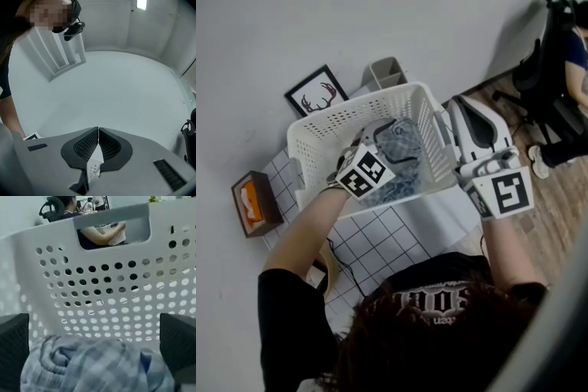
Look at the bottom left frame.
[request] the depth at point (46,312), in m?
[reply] around 0.231m
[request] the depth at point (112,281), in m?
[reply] around 0.181m
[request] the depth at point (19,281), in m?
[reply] around 0.184m
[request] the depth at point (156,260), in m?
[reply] around 0.156m
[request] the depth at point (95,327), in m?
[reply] around 0.238m
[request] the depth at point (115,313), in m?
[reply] around 0.213m
